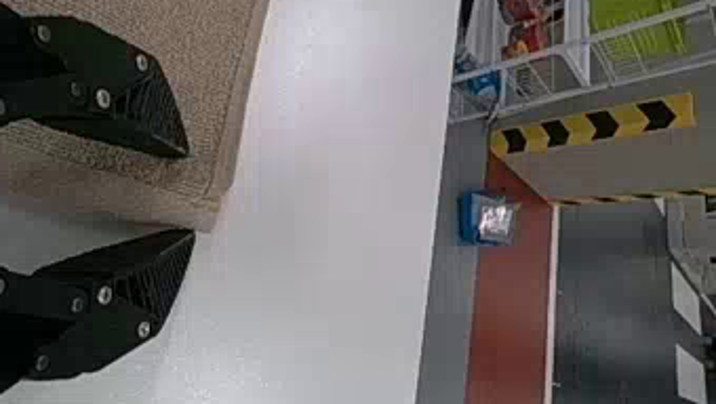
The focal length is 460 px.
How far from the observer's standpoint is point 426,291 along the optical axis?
0.33 m

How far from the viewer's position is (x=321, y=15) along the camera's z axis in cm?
27.8

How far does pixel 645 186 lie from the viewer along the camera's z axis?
2284 mm

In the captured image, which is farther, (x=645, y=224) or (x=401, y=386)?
(x=645, y=224)

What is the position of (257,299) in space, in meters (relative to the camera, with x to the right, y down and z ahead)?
(-0.050, 0.049, 0.228)

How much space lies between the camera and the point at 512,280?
2.29m

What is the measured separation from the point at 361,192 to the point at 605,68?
1.37m

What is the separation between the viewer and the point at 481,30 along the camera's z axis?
2.03m

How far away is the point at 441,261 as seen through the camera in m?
1.82

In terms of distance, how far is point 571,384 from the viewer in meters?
2.80

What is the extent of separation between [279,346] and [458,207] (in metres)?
1.79

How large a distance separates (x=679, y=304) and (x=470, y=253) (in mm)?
5025

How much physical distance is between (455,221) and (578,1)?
1.01m

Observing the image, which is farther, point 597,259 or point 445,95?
point 597,259

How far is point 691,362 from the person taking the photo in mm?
5756

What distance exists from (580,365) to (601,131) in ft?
5.60

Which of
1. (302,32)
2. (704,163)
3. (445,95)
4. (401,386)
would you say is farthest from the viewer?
(704,163)

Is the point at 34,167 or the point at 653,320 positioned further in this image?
the point at 653,320

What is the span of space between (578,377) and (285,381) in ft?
10.39

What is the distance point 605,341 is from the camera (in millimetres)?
3370

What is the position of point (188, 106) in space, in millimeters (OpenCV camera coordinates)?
(-79, -45, 209)

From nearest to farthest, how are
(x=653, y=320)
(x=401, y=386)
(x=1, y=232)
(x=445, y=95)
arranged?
(x=1, y=232)
(x=401, y=386)
(x=445, y=95)
(x=653, y=320)

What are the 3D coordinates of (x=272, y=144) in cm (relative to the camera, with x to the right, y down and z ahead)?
(-4.6, -3.1, 24.3)
